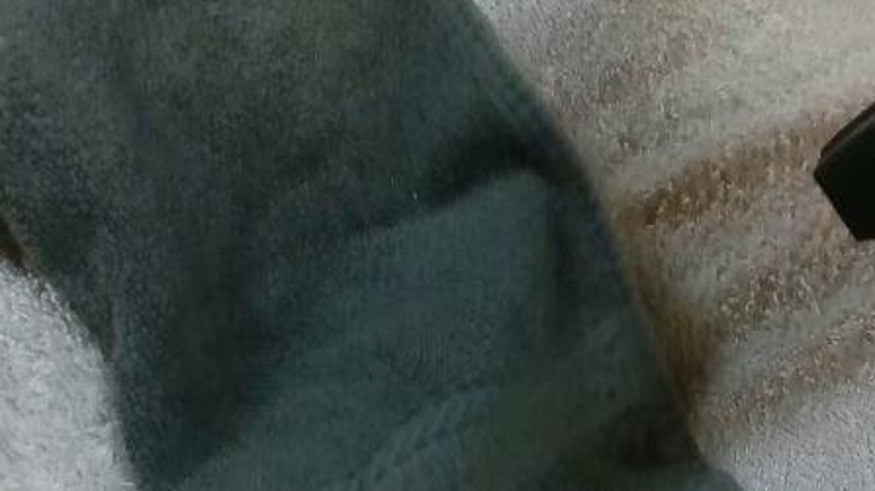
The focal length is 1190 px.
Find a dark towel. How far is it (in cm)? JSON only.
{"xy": [259, 139], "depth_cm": 30.3}
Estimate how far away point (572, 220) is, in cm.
33.1
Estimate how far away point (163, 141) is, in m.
0.293
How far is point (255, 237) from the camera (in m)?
0.298
